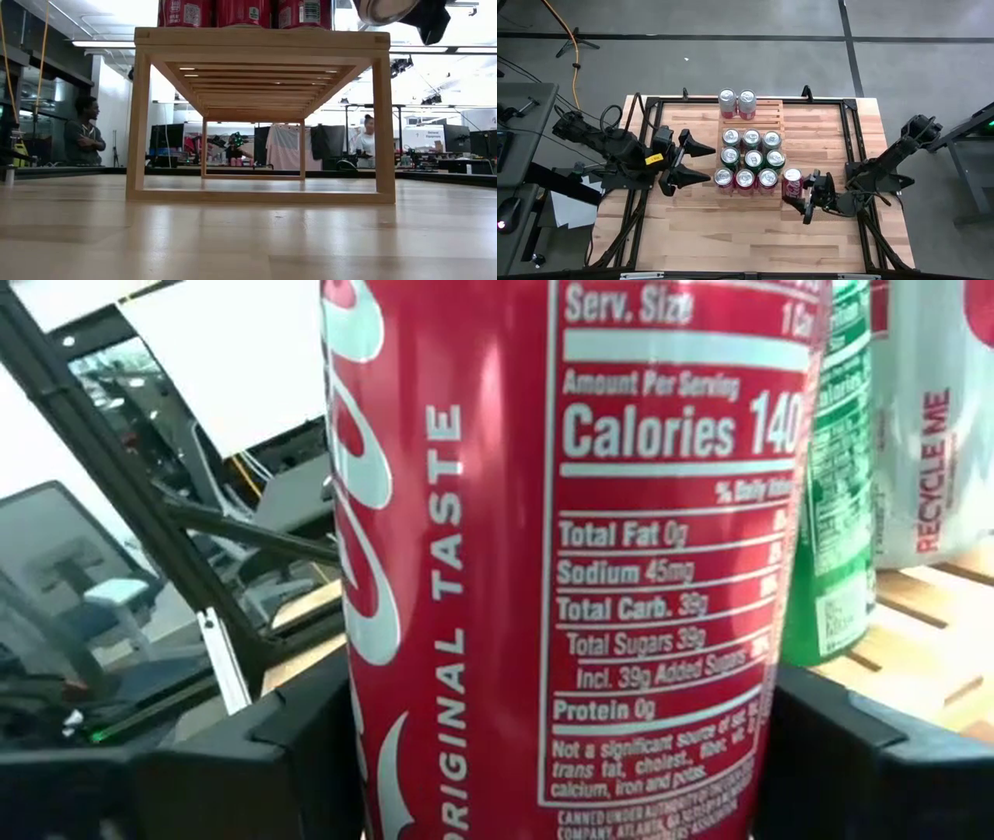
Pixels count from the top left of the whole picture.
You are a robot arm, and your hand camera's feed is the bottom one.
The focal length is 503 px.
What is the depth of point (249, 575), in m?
2.915
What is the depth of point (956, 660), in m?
0.146
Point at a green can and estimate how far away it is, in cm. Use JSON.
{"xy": [831, 465], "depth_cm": 13.6}
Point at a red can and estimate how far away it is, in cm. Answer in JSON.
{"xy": [543, 546], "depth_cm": 5.4}
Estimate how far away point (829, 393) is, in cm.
12.7
